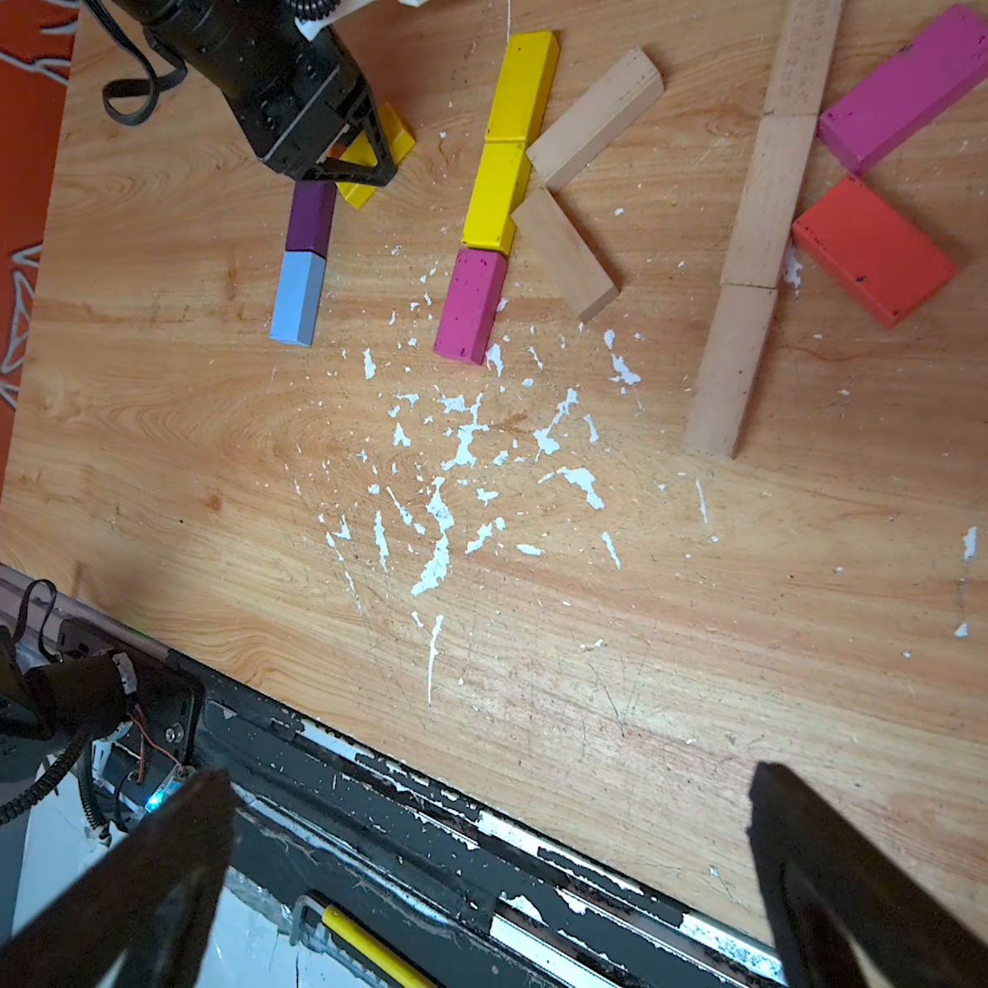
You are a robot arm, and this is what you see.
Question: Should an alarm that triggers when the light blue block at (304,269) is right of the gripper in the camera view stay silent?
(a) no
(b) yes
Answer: b

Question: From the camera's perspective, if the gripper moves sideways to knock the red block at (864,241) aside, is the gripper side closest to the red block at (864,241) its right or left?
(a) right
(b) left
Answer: a

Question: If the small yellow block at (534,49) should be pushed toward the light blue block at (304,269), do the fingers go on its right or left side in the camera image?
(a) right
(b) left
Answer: a

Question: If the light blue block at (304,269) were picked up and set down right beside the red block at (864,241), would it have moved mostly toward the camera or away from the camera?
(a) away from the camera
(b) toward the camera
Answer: b

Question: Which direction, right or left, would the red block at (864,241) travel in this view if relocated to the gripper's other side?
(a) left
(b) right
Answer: a

